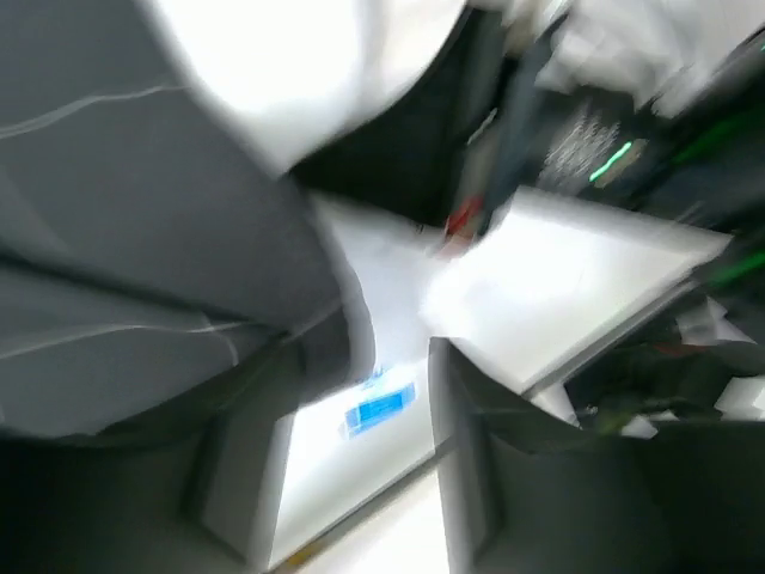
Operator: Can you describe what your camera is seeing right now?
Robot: The view is blurry, with a large dark grey surface marked by pale streaks on the left and bright white surfaces in the middle. A small bright blue item lies on the white surface between my dark gripper fingers. The right side is a jumble of dark and pale things, with a few green glints.
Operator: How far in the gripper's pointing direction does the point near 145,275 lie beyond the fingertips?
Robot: approximately 0.137 meters
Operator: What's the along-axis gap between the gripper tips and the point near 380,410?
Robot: approximately 0.114 meters
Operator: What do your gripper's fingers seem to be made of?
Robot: Possibly dark plastic or rubber
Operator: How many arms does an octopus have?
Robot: An octopus has eight arms.
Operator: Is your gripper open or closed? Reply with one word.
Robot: Open
